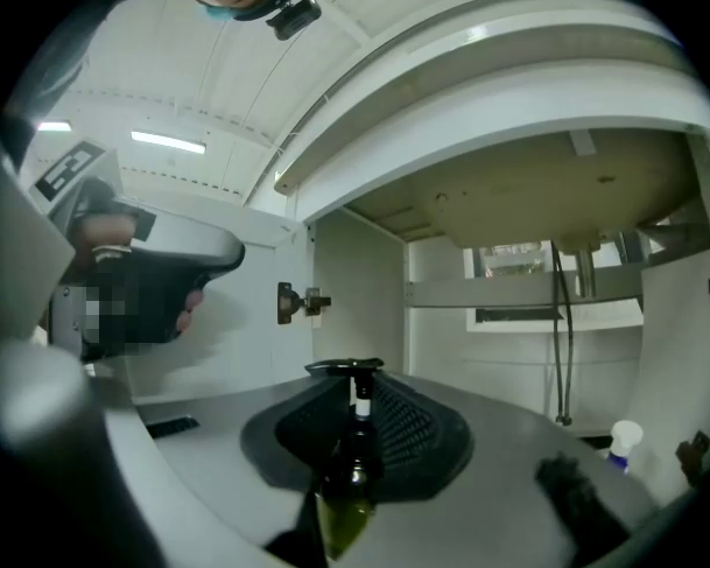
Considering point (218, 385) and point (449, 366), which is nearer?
point (218, 385)

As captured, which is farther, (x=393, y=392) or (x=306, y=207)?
(x=306, y=207)

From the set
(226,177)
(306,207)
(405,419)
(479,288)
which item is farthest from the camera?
(226,177)

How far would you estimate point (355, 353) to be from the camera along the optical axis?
389mm

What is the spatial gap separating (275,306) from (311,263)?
0.110 metres

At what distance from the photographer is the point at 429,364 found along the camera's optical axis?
0.553 m

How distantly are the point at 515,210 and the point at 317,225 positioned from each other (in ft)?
1.091

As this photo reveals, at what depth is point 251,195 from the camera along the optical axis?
3.112m

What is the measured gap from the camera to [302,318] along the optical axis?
26.9 centimetres

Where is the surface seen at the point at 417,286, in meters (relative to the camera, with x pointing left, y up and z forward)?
(-0.214, -0.008, 0.574)

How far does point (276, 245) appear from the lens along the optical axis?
0.246m

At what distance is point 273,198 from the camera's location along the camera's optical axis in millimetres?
2020

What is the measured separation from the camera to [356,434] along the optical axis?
97 mm

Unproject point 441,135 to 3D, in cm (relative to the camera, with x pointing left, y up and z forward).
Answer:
(-7.6, 13.5, 11.9)

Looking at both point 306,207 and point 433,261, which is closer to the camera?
point 306,207

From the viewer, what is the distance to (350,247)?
398 millimetres

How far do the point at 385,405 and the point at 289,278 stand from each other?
22.0cm

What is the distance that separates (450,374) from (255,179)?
3692 mm

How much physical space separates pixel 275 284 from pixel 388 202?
0.294 metres

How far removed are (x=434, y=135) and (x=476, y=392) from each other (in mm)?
655

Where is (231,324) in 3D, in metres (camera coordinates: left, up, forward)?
(0.159, -0.052, 0.199)

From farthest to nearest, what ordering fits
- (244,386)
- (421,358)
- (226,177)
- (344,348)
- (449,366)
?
(226,177)
(421,358)
(449,366)
(344,348)
(244,386)

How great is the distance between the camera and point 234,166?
243.1 centimetres
